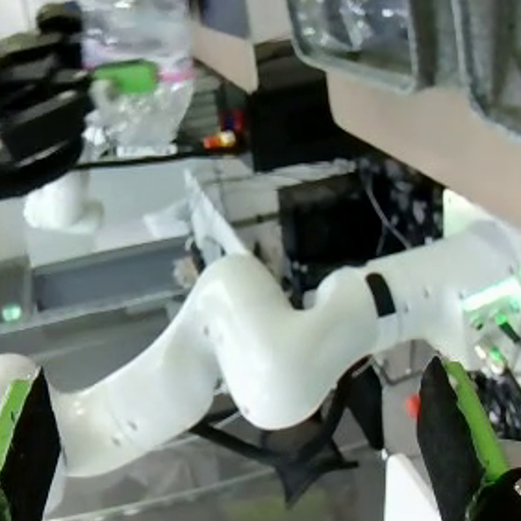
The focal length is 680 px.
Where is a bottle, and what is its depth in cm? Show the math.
Pixel: (136, 50)
Edge pixels: (85, 37), (190, 29)
Apparent size = √((190 − 85)² + (37 − 29)²) = 105 px
Real size ≈ 6.3 cm
Distance from the camera = focal length × real size ÷ apparent size = 680 × 6.3 ÷ 105 = 40.8 cm
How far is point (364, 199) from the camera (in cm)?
279.8
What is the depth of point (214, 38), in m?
2.05
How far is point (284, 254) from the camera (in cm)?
309.9
